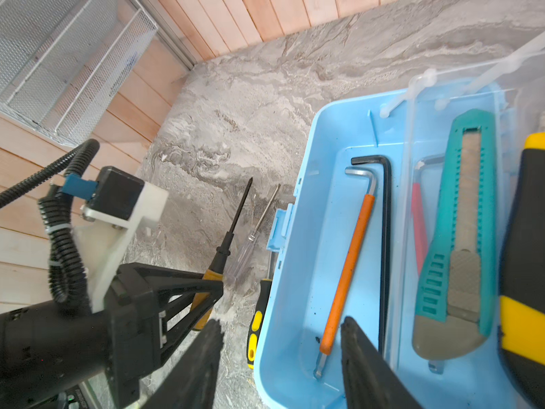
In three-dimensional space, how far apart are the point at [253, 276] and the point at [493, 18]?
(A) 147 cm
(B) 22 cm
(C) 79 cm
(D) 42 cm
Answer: (D)
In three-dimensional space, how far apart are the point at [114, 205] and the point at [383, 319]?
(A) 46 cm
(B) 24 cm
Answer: (B)
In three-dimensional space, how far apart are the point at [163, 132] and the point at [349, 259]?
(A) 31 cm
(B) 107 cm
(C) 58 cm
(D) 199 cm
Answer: (C)
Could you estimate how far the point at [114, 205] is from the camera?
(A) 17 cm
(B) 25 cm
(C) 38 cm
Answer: (A)
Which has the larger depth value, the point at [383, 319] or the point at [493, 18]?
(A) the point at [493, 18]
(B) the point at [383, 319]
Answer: (A)
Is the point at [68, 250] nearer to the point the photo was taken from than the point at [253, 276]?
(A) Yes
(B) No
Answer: (A)
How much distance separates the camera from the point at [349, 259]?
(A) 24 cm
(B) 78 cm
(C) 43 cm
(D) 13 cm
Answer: (A)
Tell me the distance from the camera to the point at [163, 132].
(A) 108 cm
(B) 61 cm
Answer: (B)
